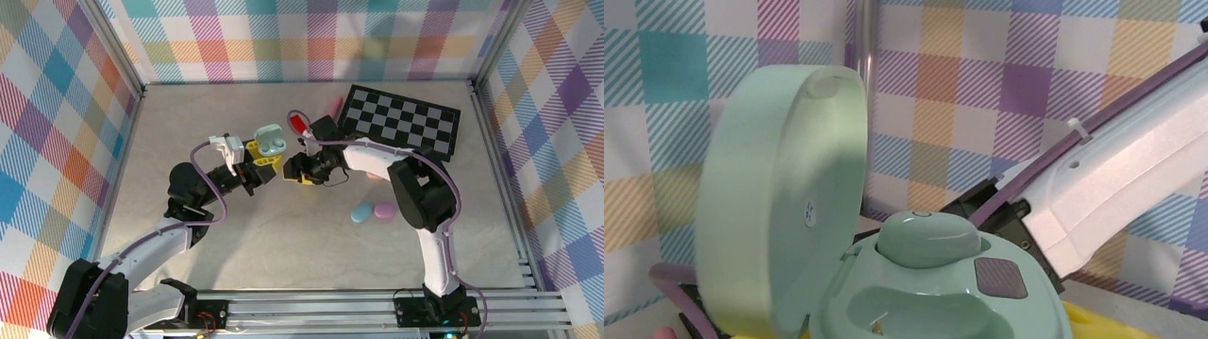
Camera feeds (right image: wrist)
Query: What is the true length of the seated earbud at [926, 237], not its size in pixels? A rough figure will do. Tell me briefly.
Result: Approximately 2cm.
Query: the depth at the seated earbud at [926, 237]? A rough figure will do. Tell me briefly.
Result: 8cm.
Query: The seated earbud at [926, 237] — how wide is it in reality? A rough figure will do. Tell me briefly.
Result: I'd put it at 1cm.
